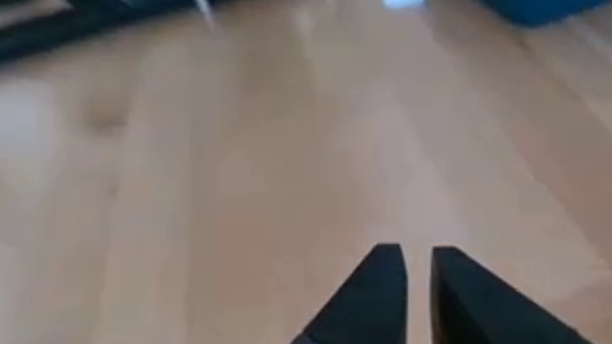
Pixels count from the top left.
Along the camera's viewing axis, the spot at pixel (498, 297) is 0.085 m out.
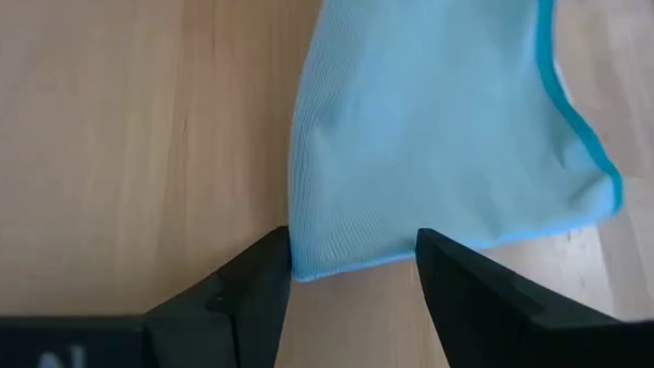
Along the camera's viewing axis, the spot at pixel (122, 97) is 0.096 m out.
